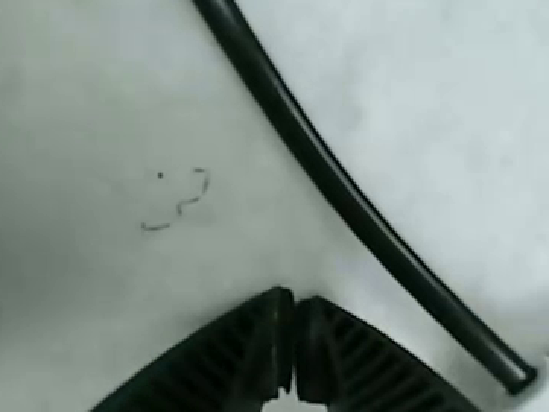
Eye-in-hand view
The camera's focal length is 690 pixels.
From the camera's point of view, which is nearer: the point at (x=73, y=347) or the point at (x=539, y=95)?
=> the point at (x=539, y=95)
Depth to the point at (x=137, y=15), please. Give it in centimeters.
=> 10.7 centimetres
I need to know: is the point at (x=460, y=364) nearer the camera than the point at (x=545, y=22) is? Yes or no?
=> no
what is distance of the point at (x=464, y=35) to the camera
Give it in centimeters.
=> 10.4 centimetres
what depth is the point at (x=268, y=177) at
Give it in centimeters.
=> 11.6 centimetres
How far is the point at (x=464, y=35) to the point at (x=545, y=22)? Give it in centimeters.
=> 1.2 centimetres
